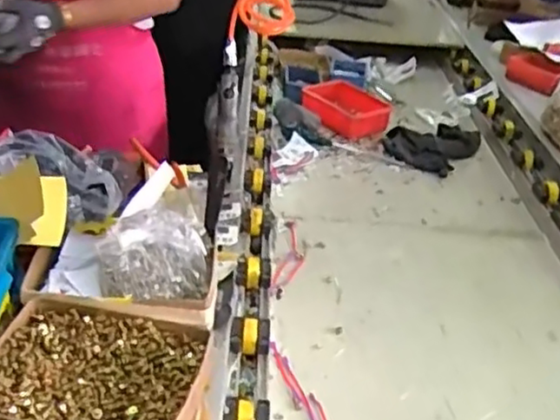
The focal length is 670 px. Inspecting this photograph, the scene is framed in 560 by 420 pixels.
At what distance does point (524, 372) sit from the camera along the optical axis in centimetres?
91.1

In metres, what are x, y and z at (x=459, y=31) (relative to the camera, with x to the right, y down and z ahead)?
(0.570, -0.565, 2.224)

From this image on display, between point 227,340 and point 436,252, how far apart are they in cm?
49.7

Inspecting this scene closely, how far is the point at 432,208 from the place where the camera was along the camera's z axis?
52.33 inches

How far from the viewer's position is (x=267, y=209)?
1223mm

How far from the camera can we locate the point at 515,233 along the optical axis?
1.245m

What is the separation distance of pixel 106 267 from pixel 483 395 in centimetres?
50.4

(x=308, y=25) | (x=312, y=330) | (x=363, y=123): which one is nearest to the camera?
(x=312, y=330)

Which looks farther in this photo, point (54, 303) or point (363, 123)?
point (363, 123)

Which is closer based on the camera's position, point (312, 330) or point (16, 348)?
point (16, 348)

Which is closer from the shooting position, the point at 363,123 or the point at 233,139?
the point at 233,139

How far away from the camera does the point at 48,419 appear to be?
613mm

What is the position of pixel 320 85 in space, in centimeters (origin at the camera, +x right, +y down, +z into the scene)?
(10.1, -31.1, 172.7)

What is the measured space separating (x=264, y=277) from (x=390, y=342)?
203 mm

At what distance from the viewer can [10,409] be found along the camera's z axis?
0.610 meters

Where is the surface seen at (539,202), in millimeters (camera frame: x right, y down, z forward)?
(485, -11, 1290)

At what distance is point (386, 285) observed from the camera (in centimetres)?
105.2

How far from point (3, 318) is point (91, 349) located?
10.9 cm

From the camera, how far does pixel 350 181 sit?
54.58 inches

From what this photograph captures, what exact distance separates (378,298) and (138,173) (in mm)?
422

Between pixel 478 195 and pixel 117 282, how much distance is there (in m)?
0.850

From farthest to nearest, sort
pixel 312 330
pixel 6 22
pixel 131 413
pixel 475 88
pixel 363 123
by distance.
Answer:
pixel 475 88 > pixel 363 123 > pixel 6 22 > pixel 312 330 > pixel 131 413

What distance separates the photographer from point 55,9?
1.203m
